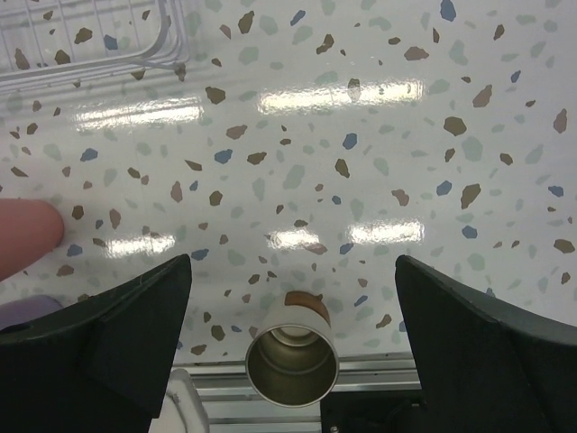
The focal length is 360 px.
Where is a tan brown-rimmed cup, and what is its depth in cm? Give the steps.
Location: (291, 354)
Edges: (273, 401), (323, 304)
Size in the image = sqrt((323 - 273)**2 + (401 - 304)**2) = 109 px
Actual size ~ 9.9 cm
Distance from the camera = focal length * actual size / size in the image = 360 * 9.9 / 109 = 32.7 cm
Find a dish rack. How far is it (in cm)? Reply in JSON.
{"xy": [57, 41], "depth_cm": 32.7}
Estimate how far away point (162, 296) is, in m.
0.118
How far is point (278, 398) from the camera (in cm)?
30.5
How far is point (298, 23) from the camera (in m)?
0.313
